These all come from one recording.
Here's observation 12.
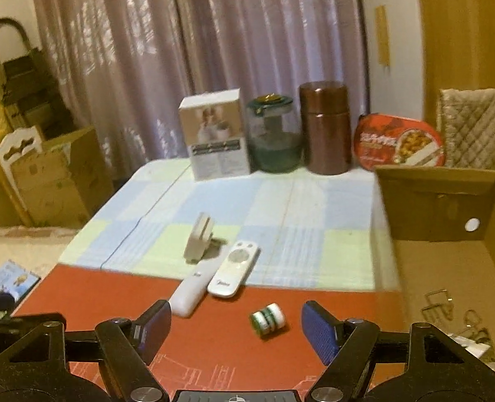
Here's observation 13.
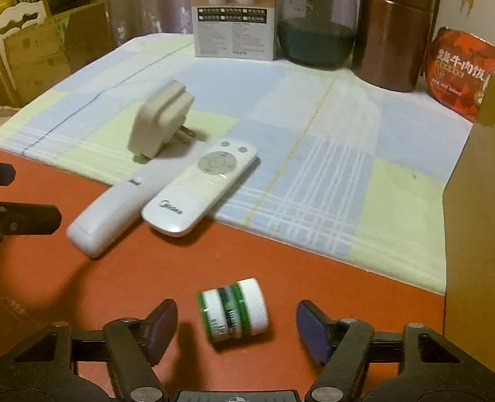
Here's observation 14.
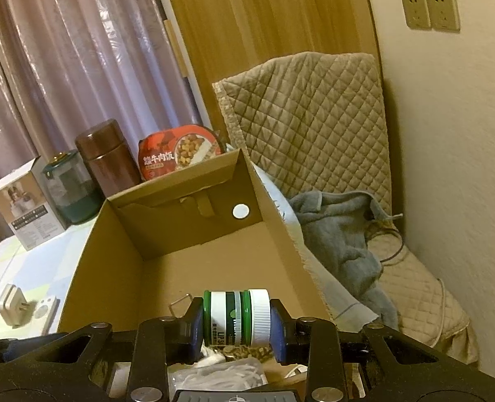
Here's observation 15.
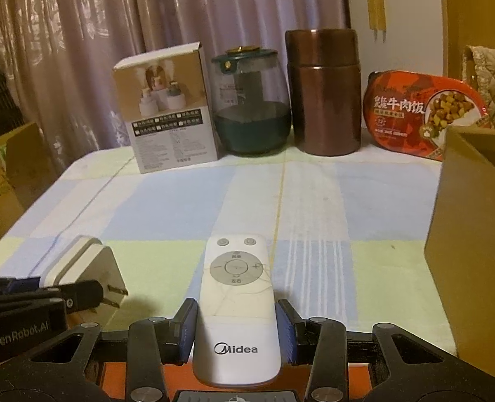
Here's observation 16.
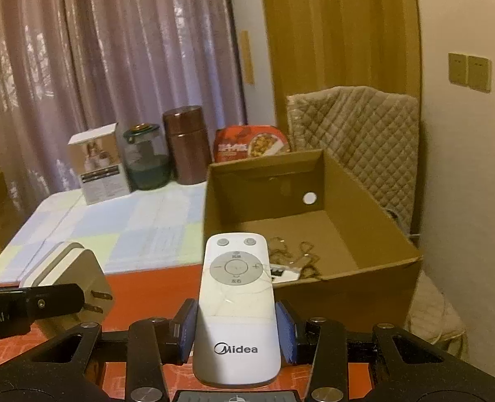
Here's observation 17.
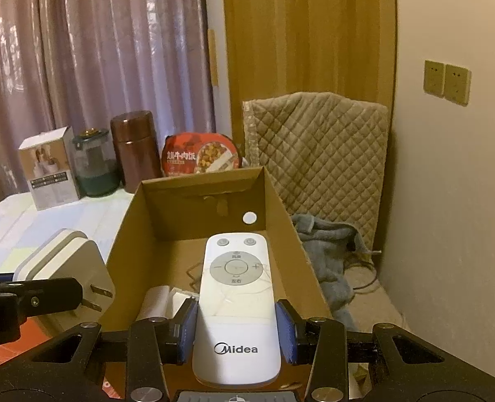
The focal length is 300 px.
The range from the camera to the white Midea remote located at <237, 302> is 140 millimeters.
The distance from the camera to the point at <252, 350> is 117 millimeters.
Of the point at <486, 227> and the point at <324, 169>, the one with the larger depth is the point at <324, 169>.
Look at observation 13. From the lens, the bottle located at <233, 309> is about 146 millimeters away.
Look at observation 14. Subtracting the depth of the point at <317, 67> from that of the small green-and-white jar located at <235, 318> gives -561 millimeters.
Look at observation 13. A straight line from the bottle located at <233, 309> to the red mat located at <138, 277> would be 79 millimeters long.
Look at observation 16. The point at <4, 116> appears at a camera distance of 1435 millimeters.
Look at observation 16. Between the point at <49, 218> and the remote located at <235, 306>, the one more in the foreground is the remote located at <235, 306>.
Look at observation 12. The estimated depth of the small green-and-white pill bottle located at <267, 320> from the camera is 334 millimeters.
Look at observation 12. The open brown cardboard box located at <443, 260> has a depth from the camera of 392 millimeters.
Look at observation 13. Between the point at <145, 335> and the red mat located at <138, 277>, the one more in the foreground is the point at <145, 335>.
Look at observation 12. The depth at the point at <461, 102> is 557 millimeters.
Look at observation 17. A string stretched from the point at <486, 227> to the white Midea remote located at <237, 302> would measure 680 millimeters.
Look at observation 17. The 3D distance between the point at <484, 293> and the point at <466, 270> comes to 82 millimeters.
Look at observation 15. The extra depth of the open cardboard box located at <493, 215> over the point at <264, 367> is 26 millimeters.
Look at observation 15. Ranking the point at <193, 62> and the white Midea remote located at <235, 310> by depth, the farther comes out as the point at <193, 62>.
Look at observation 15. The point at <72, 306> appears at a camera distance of 151 millimeters.
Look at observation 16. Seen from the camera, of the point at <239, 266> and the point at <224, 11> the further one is the point at <224, 11>.
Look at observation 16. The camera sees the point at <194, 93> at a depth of 1559 millimeters.
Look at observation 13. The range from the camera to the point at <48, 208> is 158 millimeters.
